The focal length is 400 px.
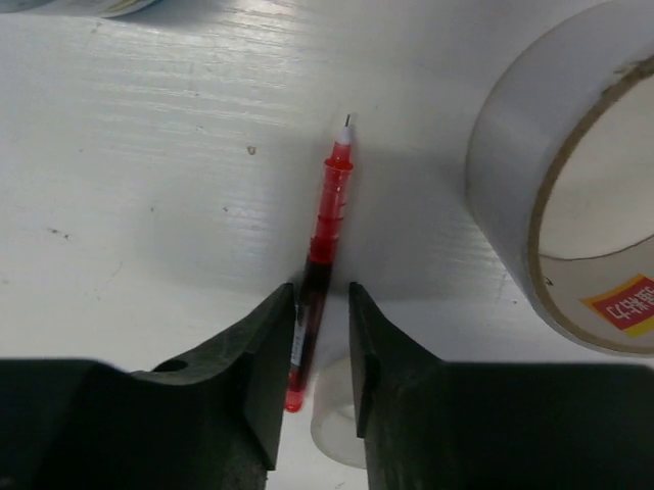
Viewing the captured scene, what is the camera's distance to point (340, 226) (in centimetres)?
13.4

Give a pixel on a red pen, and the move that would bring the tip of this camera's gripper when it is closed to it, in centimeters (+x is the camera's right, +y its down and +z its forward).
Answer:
[332, 194], offset (0.5, -3.4, -2.3)

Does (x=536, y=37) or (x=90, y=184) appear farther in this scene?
(x=90, y=184)

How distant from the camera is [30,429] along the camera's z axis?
31mm

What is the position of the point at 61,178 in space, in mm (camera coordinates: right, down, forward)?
(-89, -21, 129)

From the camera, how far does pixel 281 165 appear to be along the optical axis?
4.95 inches

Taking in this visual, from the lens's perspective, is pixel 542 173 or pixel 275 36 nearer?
pixel 542 173

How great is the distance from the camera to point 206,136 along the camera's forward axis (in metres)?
0.122

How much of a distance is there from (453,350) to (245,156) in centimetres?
10.8

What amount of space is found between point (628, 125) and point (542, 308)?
0.065 m

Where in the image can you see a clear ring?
(332, 419)

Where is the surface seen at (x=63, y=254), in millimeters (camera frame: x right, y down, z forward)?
(-98, 5, 143)

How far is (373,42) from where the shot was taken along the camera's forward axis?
0.356ft

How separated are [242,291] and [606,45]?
0.127 meters

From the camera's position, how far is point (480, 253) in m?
0.139

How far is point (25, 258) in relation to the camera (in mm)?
144

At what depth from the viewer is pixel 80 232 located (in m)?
0.138

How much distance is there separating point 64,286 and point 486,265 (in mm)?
156

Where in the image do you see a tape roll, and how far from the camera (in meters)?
(511, 174), 0.096 meters

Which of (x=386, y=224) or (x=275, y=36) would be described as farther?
(x=386, y=224)
